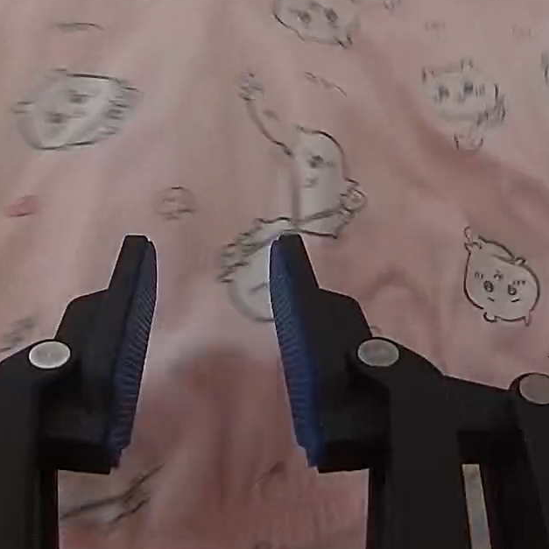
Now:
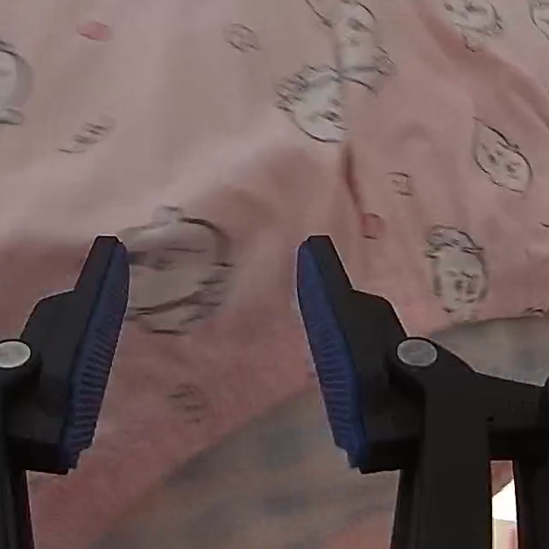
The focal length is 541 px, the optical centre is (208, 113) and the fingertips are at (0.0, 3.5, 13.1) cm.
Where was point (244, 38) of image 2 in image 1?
[178, 202]
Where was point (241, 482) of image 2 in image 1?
out of view
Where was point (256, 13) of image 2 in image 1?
[197, 163]
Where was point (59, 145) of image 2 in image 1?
out of view
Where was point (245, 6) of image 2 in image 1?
[184, 156]
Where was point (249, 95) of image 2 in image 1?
[183, 273]
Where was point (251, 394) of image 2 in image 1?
out of view
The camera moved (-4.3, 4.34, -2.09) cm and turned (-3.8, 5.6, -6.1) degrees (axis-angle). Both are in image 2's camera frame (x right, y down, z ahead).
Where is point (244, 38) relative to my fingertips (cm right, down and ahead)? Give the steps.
Same point in image 1: (178, 202)
Lens distortion: small
With the camera's turn undone = (178, 202) rotated by (3.8, -5.6, 6.1) degrees = (118, 160)
Shift in x = 118 - 244 = -126 px
Pixels from centre = 118 - 208 = -90 px
Depth = (focal length * move right - pixels from centre * move ahead) / shift = (541 * (-4.3) - (-90) * (-2.09)) / (-126) = (-2326.3 - 188.1) / (-126) = -2514.4 / (-126) = 20.0 cm
Right of the camera = (x - centre x) * depth / focal length = (244 - 208) * 20.0 / 541 = 1.3 cm
Down from the camera = (y - centre y) * depth / focal length = (38 - 113) * 20.0 / 541 = -2.8 cm
From the fingertips = (right, down, depth) - fingertips = (1.3, -2.8, 20.0) - (0.0, 3.5, 13.1) = (1.3, -6.3, 6.9) cm
If I closed now, would that point be between the fingertips? no
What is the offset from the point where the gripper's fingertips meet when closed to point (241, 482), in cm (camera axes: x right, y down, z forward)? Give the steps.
Same point in image 1: out of view, so can't triangulate
Estimated depth: about 13.6 cm
Right of the camera: about 1.0 cm
Down from the camera: about 11.2 cm
From the fingertips = (right, down, depth) - fingertips = (1.0, 11.2, 13.6) - (0.0, 3.5, 13.1) = (1.0, 7.7, 0.5) cm
If I closed now, would that point be between the fingertips? no
